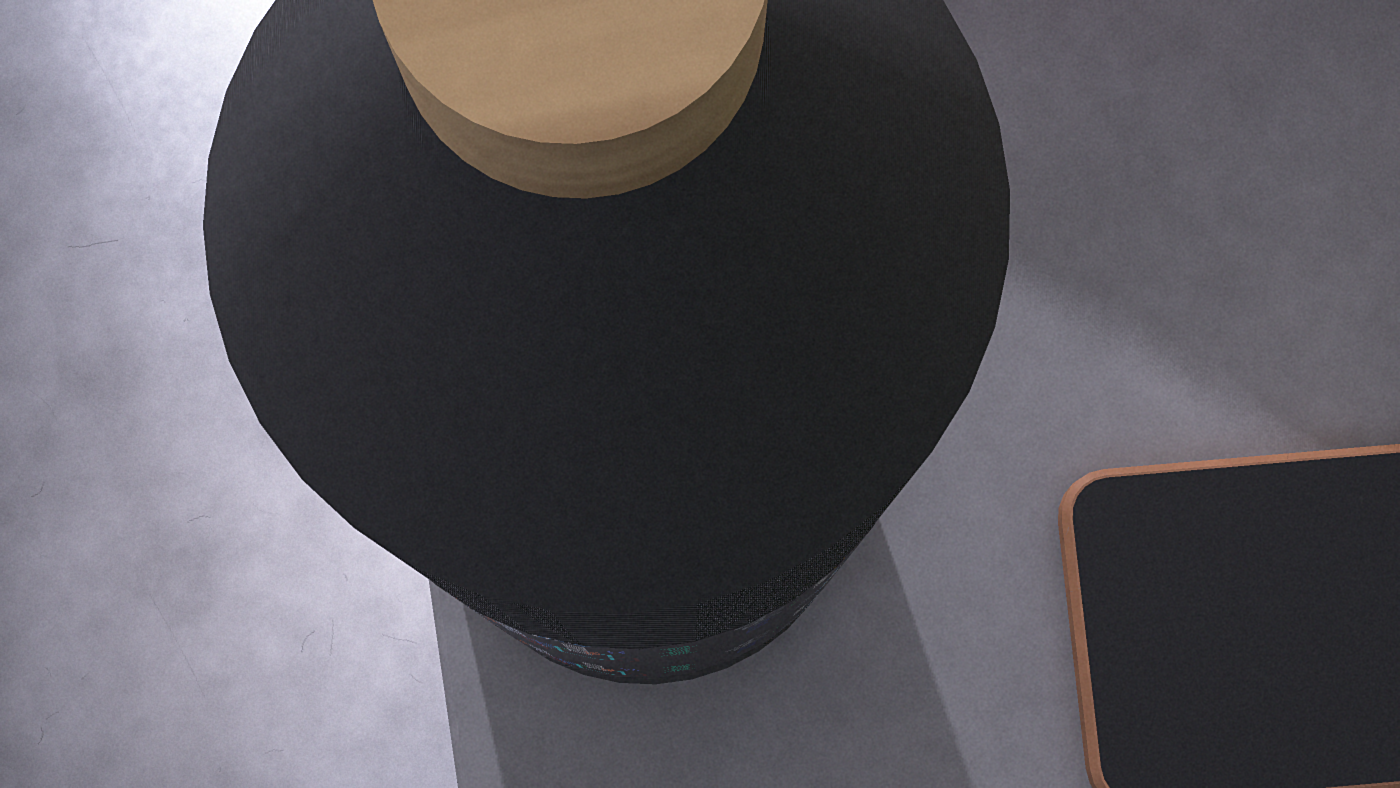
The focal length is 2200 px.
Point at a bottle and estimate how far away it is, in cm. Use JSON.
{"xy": [609, 294], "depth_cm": 19.2}
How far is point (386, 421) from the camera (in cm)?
21.7
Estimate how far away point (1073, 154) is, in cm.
48.2
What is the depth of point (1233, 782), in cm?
45.2
